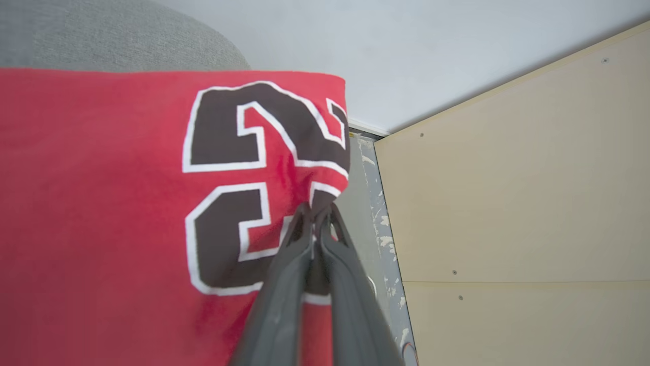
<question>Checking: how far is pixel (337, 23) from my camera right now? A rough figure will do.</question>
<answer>about 46 centimetres</answer>
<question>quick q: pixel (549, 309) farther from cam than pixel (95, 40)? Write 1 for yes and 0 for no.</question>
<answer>1</answer>
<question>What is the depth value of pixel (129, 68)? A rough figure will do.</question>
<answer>about 22 centimetres</answer>
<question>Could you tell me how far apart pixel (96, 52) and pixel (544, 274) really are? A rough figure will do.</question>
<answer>about 76 centimetres</answer>
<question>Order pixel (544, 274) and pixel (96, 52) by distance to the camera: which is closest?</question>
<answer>pixel (96, 52)</answer>
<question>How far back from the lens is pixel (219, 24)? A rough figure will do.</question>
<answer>about 43 centimetres</answer>
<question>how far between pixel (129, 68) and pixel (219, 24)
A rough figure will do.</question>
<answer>about 29 centimetres</answer>
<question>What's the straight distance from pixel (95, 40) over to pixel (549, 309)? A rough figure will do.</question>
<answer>about 79 centimetres</answer>
